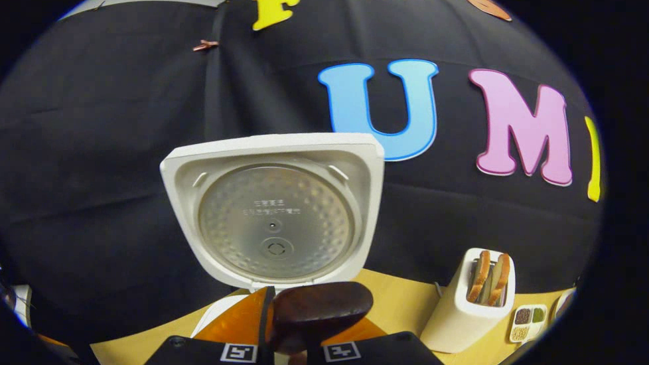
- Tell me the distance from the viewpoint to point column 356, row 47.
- Around 442 mm.
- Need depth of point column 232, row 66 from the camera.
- Around 564 mm.
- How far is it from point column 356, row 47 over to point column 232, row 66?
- Around 408 mm.
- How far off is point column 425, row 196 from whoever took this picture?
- Around 506 mm.
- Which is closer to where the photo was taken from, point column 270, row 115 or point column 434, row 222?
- Point column 434, row 222.
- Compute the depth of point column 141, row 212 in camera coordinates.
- Around 599 mm.
